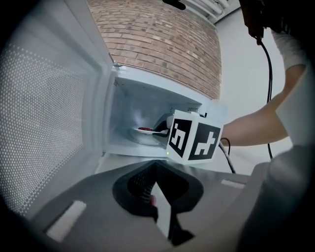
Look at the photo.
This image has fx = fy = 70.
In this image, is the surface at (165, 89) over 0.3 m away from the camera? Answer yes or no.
no
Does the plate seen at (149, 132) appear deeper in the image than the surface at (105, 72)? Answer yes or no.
yes
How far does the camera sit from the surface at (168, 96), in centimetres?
~23.6 cm
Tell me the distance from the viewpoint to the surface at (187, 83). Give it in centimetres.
~53.2 cm
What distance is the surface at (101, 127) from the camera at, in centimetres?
~15.2 cm
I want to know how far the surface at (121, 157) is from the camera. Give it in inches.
~7.9 in
